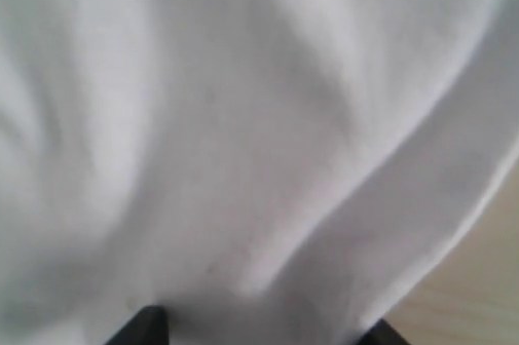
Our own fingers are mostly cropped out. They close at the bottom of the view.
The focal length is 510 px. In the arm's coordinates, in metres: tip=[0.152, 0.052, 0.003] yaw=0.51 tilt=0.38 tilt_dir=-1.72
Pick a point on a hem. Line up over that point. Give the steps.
Hem: at (280, 344)
Going straight down, the gripper lands at: (269, 330)
Gap right in the image ~ 0.002 m
Gap up in the image ~ -0.005 m
Image right, in the arm's axes = (cos(yaw), sin(yaw)) = (cos(0.51), sin(0.51)) = (0.873, 0.488)
Image up, in the arm's axes = (-sin(yaw), cos(yaw)) = (-0.488, 0.873)
Move = gap right * image right + gap up * image up = 0.002 * (0.873, 0.488) + (-0.005) * (-0.488, 0.873) = (0.004, -0.003) m
Goal = tip + move = (0.152, 0.052) + (0.004, -0.003) = (0.156, 0.049) m
Distance to move = sqrt(0.004**2 + (-0.003)**2) = 0.005 m
Already lined up (within 0.02 m)? 0.005 < 0.02, so yes
